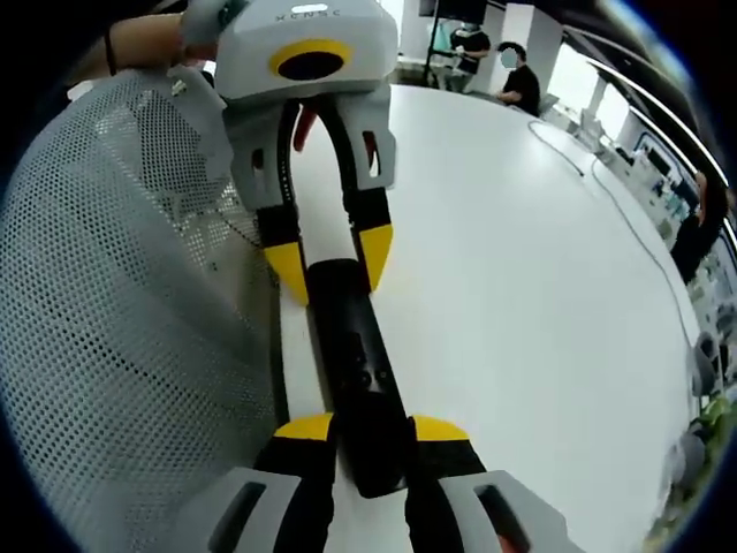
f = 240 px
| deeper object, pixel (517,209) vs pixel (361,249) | pixel (517,209) |
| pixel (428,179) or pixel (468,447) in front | pixel (468,447) |
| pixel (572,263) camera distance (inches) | 8.1 |
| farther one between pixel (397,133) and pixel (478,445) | pixel (397,133) |
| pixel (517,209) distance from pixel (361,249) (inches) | 8.6 |
